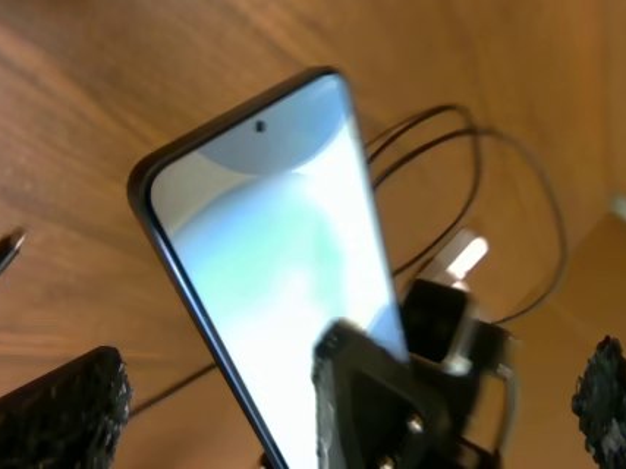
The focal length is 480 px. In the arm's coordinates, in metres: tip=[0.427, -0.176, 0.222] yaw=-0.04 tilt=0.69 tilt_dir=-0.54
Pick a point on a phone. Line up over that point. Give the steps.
Phone: at (249, 195)
Where the gripper would land: (238, 214)
Gap right in the picture ≈ 0.005 m
Gap up in the picture ≈ 0.002 m
Picture right, in the arm's axes = (cos(yaw), sin(yaw)) = (cos(-0.04), sin(-0.04)) = (0.999, -0.040)
Picture up, in the arm's axes = (-sin(yaw), cos(yaw)) = (0.040, 0.999)
Move = gap right * picture right + gap up * picture up = 0.005 * (0.999, -0.040) + 0.002 * (0.040, 0.999) = (0.005, 0.002) m
New position = tip + move = (0.427, -0.176) + (0.005, 0.002) = (0.432, -0.174) m
Distance to move = sqrt(0.005^2 + 0.002^2) = 0.005 m
Already lined up (within 0.02 m)? 0.005 < 0.02, so yes
